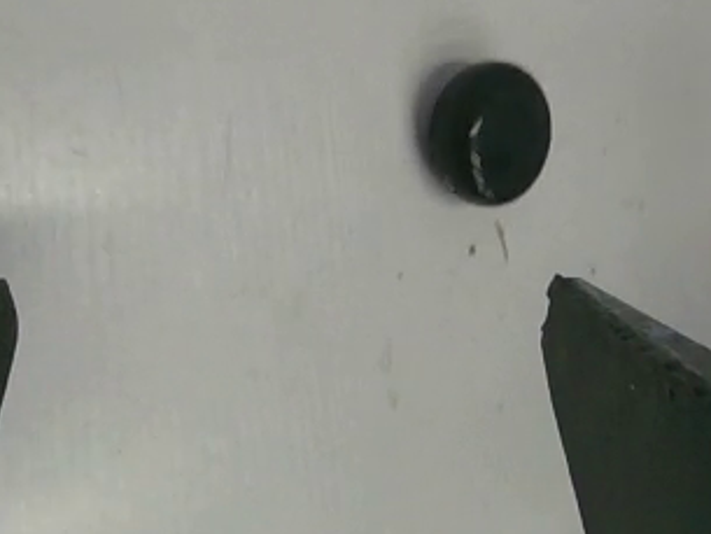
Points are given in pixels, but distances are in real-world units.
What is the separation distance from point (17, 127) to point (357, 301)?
0.123 meters

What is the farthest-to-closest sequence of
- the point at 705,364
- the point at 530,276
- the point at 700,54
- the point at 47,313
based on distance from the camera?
the point at 700,54
the point at 530,276
the point at 47,313
the point at 705,364

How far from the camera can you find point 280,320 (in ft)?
0.899

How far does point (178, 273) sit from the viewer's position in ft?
0.817

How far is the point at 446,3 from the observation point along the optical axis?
309mm

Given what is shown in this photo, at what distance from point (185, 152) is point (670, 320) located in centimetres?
25.6

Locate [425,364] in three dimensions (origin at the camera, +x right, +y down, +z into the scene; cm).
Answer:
(2.3, 3.2, 31.7)

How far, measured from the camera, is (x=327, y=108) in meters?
0.279

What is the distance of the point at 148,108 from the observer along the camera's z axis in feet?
0.782

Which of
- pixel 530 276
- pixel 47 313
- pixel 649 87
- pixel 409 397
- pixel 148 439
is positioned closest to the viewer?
pixel 47 313

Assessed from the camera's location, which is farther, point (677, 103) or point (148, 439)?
point (677, 103)

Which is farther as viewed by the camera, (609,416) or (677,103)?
(677,103)

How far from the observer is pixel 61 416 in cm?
23.0

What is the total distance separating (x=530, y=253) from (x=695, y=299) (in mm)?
121

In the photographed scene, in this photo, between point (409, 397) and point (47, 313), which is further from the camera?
point (409, 397)

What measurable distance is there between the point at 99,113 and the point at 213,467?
0.105 meters

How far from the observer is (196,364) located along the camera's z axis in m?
0.256

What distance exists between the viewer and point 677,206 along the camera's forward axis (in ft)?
1.361

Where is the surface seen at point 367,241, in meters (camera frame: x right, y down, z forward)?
(0.003, -0.009, 0.294)

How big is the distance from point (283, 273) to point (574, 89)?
0.155 meters

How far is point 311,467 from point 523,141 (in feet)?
0.414

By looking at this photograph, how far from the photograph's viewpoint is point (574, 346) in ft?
0.450

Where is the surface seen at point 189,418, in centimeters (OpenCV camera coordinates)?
(-4.6, 4.2, 25.6)
